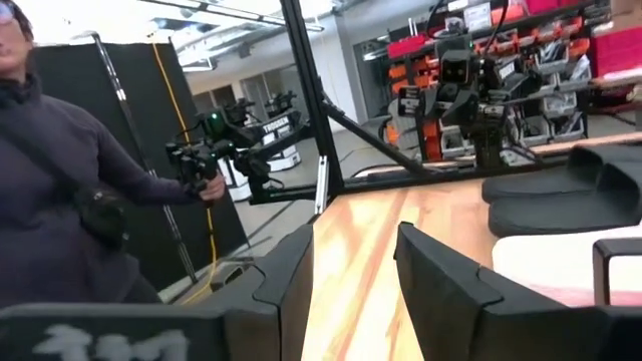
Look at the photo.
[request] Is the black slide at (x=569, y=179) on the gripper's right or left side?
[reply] Right.
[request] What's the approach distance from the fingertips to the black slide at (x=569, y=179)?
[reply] 28.1 cm.
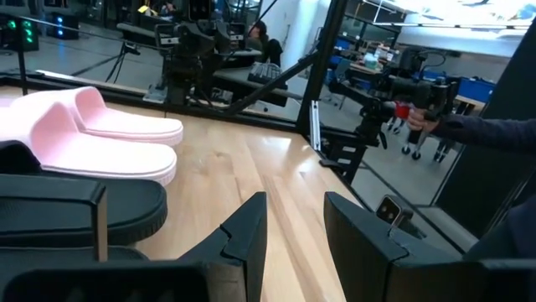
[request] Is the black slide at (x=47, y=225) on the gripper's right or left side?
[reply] Left.
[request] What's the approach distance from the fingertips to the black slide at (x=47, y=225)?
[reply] 6.8 cm.
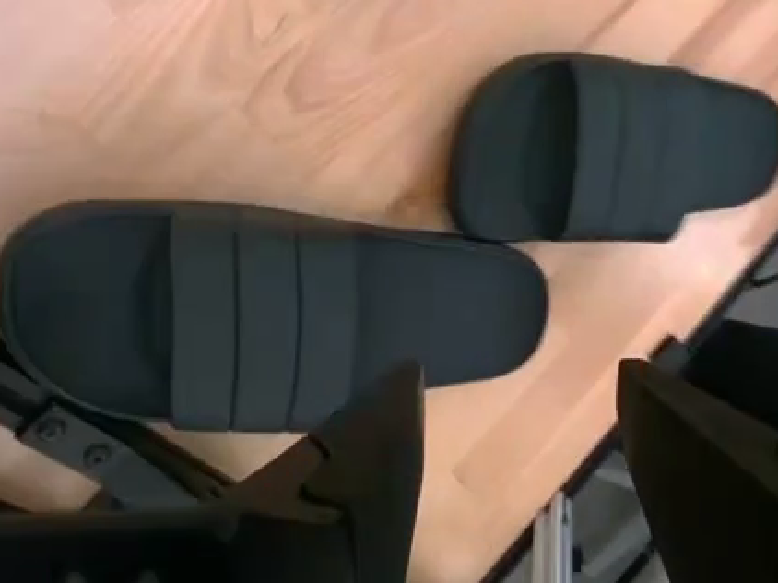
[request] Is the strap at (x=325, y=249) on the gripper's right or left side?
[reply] Left.
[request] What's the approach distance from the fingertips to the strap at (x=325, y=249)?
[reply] 12.1 cm.
